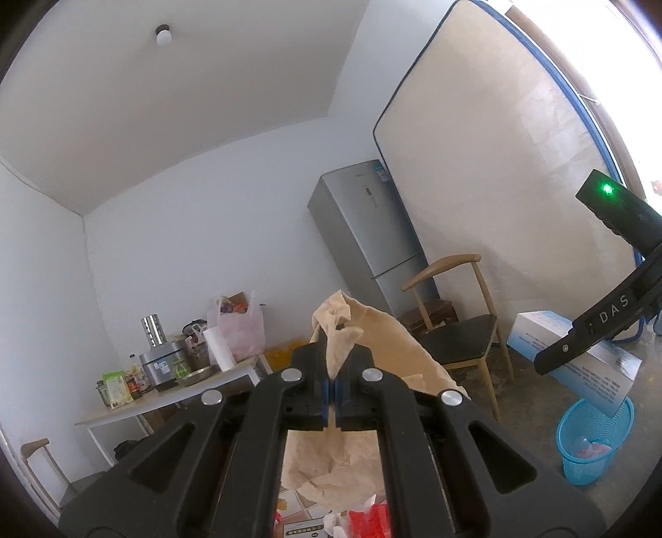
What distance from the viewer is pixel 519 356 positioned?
3.532ft

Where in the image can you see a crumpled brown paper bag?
[372,344]

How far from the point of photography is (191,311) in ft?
6.904

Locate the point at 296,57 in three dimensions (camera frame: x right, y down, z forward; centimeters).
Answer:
(-32.2, -181.3, 168.3)

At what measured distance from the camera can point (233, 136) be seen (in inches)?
95.00

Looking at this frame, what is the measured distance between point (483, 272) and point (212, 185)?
2.551 metres

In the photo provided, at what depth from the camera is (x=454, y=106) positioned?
43.29 inches

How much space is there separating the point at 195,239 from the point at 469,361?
2.437 m

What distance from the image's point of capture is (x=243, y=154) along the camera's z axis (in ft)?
8.239

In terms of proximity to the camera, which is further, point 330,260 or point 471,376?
point 330,260

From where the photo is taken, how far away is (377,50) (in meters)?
1.575

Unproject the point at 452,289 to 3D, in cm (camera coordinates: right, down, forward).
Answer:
(84.6, 19.0, 165.7)

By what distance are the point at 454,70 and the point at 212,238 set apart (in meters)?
2.397

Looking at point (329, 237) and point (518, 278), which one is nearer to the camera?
point (518, 278)

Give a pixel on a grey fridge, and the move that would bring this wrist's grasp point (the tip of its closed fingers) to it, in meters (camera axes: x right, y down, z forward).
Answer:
(368, 224), offset (0.276, -0.334, 1.798)

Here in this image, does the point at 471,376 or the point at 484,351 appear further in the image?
the point at 471,376

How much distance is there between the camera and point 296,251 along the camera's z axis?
2429 millimetres

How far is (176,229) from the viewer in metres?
2.214

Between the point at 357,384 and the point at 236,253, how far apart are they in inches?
95.24
